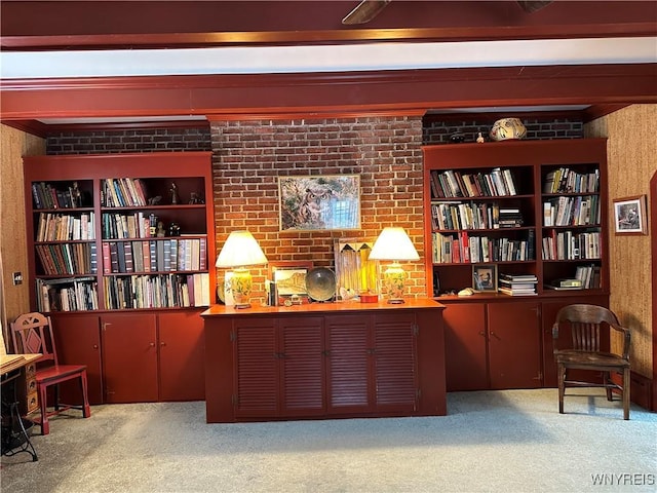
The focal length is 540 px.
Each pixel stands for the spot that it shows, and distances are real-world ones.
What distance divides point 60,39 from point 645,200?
4434mm

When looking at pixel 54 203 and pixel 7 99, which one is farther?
pixel 54 203

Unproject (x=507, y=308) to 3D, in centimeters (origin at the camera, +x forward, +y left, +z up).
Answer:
(512, -171, -59)

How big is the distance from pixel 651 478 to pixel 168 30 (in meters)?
3.76

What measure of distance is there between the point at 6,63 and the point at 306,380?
3109 millimetres

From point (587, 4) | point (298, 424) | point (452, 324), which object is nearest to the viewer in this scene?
point (587, 4)

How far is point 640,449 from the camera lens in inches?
146

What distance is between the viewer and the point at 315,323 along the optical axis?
4.39 m

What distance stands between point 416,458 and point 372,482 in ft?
1.52

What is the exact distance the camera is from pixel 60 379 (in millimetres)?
4379

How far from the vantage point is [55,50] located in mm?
2920

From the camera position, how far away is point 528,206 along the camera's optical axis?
5.32 metres

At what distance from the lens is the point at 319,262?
16.5ft

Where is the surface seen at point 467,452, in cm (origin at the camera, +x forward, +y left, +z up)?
(371, -96, -142)

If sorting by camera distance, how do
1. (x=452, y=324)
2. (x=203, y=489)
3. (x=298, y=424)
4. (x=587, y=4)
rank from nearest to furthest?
1. (x=587, y=4)
2. (x=203, y=489)
3. (x=298, y=424)
4. (x=452, y=324)

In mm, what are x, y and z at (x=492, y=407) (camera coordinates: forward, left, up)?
(4633, -1414, -1387)

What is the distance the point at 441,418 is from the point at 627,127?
3018 millimetres

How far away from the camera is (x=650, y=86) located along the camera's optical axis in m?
3.86

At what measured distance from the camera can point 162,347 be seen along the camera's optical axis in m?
5.06

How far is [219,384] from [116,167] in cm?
223

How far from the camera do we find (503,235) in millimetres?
5500

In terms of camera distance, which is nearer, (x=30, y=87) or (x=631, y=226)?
(x=30, y=87)

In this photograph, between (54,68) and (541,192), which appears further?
(541,192)
